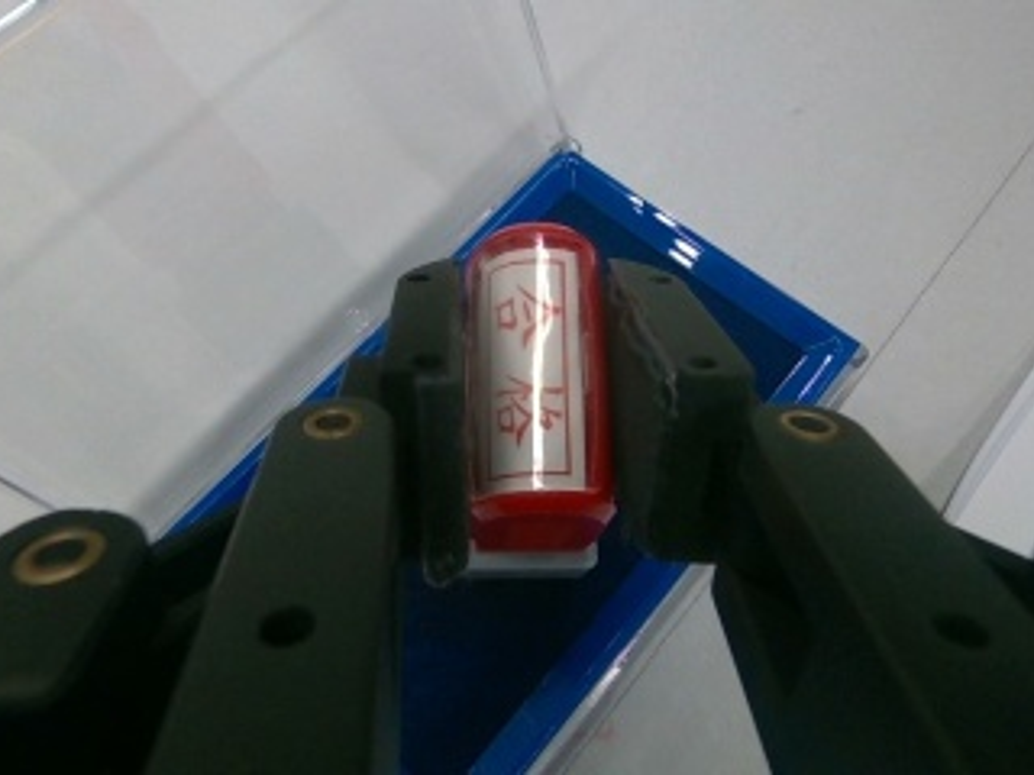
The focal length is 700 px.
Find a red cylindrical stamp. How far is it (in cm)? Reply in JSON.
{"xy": [534, 282], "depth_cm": 10.5}
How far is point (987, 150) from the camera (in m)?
0.185
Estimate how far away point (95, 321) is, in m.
0.181
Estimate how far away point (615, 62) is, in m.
0.203
